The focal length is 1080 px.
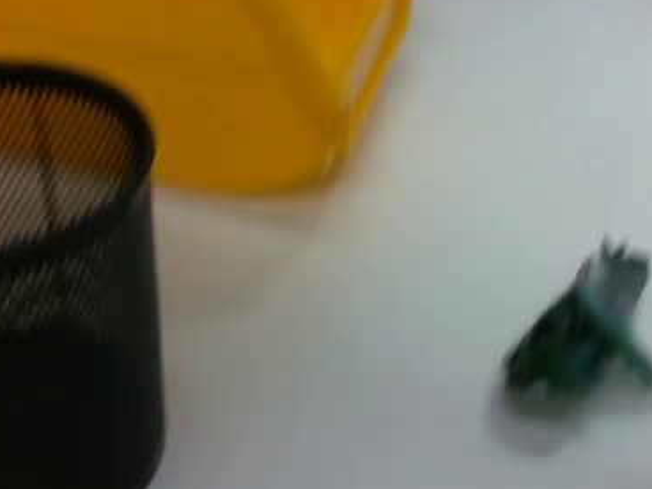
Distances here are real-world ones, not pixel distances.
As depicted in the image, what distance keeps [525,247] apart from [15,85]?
7.70 inches

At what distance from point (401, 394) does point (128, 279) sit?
4.46 inches

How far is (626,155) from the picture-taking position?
44.3cm

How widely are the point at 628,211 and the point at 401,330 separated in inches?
4.47

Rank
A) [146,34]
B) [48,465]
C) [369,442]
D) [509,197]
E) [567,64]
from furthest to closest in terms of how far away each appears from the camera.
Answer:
[567,64] → [509,197] → [146,34] → [369,442] → [48,465]

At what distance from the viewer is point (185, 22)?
0.348 metres

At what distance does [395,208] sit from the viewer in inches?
15.98

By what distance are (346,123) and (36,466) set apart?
0.162 metres

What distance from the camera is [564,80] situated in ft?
1.598

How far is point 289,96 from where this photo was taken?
357 millimetres

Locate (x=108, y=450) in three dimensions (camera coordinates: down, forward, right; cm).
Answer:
(5.2, 27.3, -5.5)

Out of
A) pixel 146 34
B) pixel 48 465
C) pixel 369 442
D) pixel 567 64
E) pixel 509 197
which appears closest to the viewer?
pixel 48 465

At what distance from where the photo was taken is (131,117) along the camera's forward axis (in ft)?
0.850

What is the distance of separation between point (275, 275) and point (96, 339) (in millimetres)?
128

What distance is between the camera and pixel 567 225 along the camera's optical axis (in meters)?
0.403

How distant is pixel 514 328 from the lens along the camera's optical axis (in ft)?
1.174

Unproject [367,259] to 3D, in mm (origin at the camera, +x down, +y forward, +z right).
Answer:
(5, 380, 15)

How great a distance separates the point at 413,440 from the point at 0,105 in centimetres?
15.0

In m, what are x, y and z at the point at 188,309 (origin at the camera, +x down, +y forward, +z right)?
(0.021, 0.355, -0.045)

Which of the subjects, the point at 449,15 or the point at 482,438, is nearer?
the point at 482,438

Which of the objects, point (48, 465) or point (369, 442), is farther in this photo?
point (369, 442)

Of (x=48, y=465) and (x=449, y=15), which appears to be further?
(x=449, y=15)

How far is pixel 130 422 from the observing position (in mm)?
277
